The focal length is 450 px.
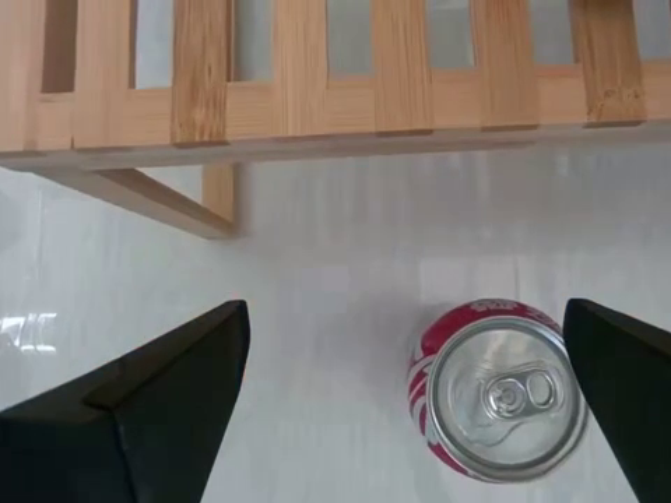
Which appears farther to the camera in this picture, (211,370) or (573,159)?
(573,159)

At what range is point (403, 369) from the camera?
0.875 ft

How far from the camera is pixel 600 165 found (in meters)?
0.271

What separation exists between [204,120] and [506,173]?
21.1 centimetres

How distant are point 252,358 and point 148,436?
0.216 meters

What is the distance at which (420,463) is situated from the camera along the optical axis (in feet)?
0.846

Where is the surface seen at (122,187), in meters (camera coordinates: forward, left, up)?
(0.164, 0.074, 0.022)

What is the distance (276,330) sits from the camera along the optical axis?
0.280 metres

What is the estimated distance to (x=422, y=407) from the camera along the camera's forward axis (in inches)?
6.13

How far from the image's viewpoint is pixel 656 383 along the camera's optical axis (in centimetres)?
7.6

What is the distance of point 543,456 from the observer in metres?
0.145

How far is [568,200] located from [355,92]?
0.675ft

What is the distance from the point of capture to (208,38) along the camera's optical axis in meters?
0.125

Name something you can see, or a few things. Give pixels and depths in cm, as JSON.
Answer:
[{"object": "shelf", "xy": [343, 133], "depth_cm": 11.8}]

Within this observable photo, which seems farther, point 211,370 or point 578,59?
point 578,59

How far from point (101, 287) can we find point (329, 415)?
0.165 meters

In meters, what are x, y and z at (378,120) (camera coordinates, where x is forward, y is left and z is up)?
(0.117, -0.011, 0.034)

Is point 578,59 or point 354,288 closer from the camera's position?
point 578,59
